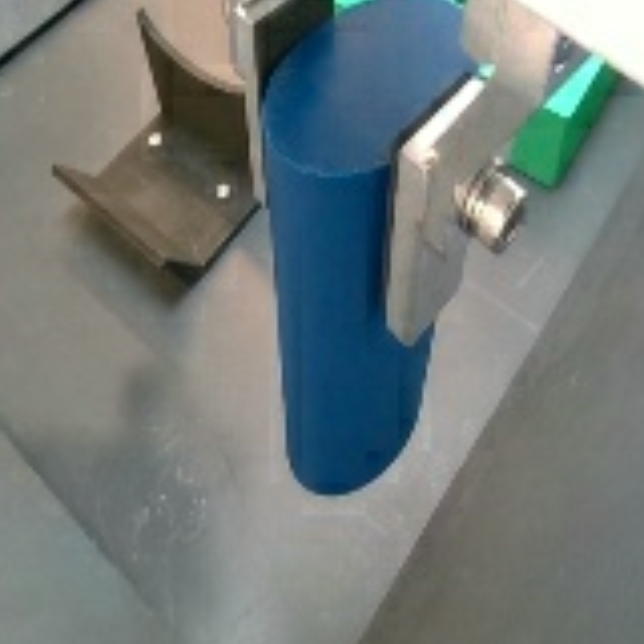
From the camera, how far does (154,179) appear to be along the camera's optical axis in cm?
48.6

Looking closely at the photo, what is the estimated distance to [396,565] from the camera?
1.122 feet

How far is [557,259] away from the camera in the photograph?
1.402ft

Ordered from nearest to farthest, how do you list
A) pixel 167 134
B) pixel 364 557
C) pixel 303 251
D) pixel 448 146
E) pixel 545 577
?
1. pixel 448 146
2. pixel 303 251
3. pixel 545 577
4. pixel 364 557
5. pixel 167 134

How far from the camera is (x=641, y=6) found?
0.212ft

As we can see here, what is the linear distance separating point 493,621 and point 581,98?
28.6 cm

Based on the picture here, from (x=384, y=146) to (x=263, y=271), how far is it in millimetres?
330

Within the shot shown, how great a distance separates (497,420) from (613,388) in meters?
0.072

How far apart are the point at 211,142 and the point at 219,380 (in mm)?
160

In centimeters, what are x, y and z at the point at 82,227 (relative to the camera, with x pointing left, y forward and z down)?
(18.2, 48.0, -5.4)

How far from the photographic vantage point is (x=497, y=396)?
384mm

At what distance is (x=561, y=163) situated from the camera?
44.3cm

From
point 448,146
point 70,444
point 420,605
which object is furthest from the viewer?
point 70,444

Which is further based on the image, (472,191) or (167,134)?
(167,134)

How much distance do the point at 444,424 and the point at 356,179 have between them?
0.915 feet

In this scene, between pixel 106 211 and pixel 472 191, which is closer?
pixel 472 191

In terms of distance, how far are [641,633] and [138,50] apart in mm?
530

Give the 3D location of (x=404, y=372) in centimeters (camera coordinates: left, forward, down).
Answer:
(-2.1, 16.2, 1.0)

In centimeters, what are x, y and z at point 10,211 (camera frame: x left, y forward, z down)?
(24.5, 49.4, -6.5)

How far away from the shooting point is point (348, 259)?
0.129 meters

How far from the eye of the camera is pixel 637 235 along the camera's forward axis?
0.387 metres

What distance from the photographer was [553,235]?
0.438 metres

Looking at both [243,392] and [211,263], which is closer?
[243,392]
